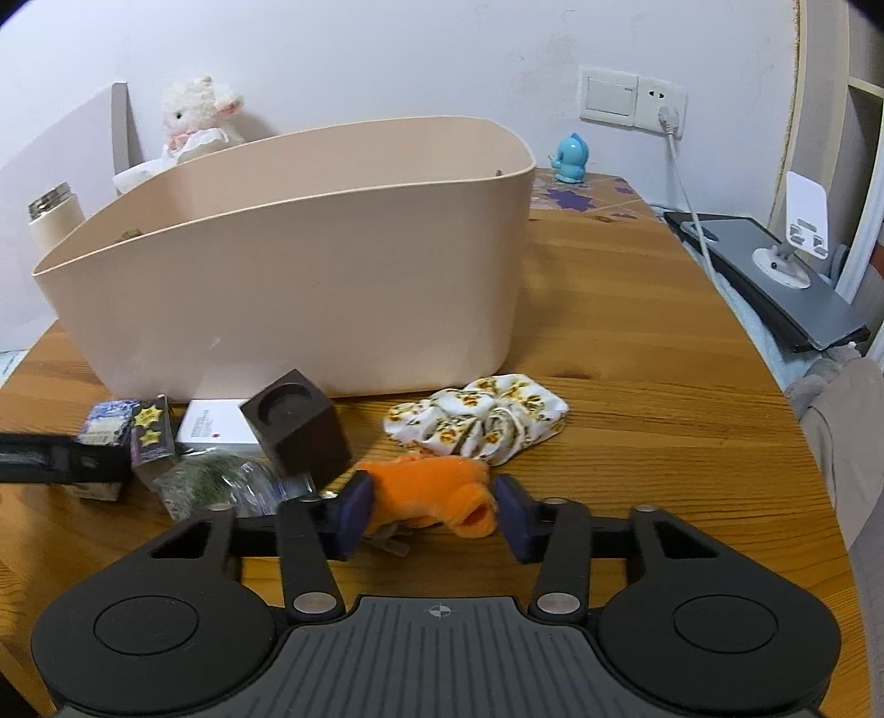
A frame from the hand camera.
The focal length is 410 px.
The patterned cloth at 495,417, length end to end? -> 79 millimetres.
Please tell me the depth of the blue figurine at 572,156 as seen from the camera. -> 465 millimetres.
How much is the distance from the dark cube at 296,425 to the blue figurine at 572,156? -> 504 millimetres.
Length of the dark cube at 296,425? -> 50 millimetres.
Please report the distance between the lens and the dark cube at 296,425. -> 154 millimetres.
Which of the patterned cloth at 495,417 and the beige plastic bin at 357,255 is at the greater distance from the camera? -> The patterned cloth.
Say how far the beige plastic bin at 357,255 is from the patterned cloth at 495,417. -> 91 millimetres.
